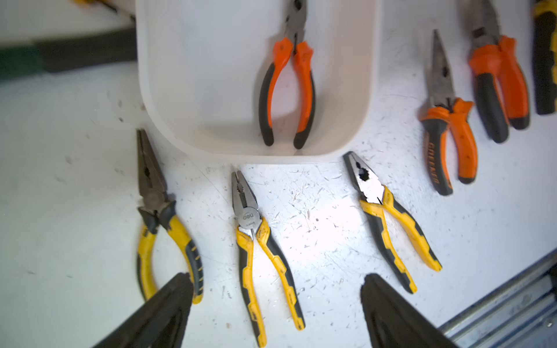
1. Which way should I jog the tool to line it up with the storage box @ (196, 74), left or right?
left
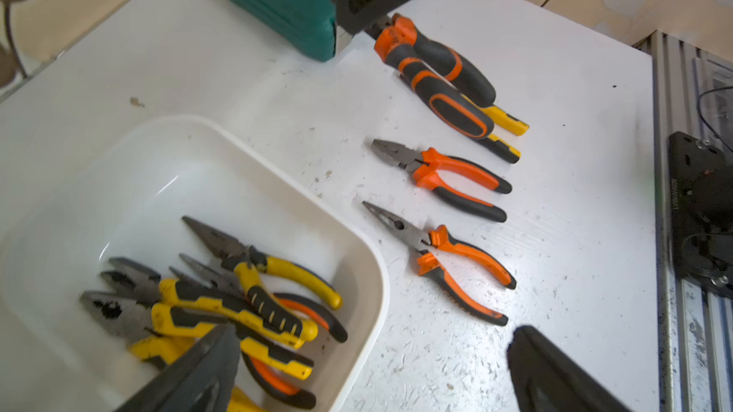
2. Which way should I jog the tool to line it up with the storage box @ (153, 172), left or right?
left
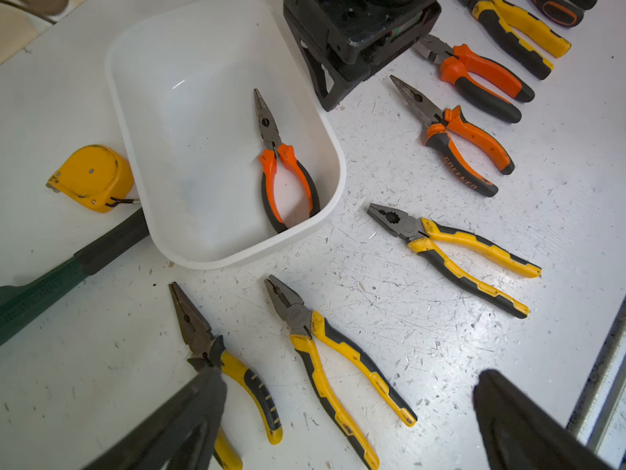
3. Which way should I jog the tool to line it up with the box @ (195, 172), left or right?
left
